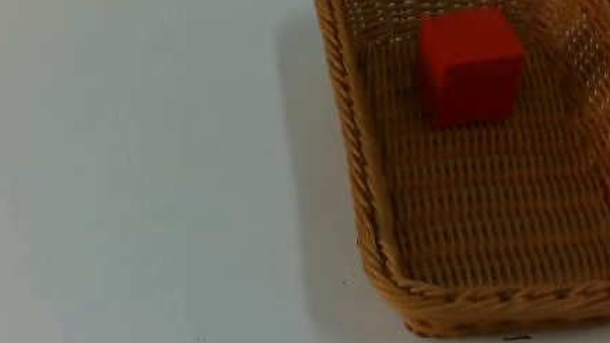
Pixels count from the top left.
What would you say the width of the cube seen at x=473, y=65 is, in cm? It measures about 6.4 cm.
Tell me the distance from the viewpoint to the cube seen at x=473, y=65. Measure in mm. 494 mm, roughly.
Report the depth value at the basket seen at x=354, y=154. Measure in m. It's about 0.452 m away.
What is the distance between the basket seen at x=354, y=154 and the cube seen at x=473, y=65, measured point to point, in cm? Best guess: 10.0 cm.
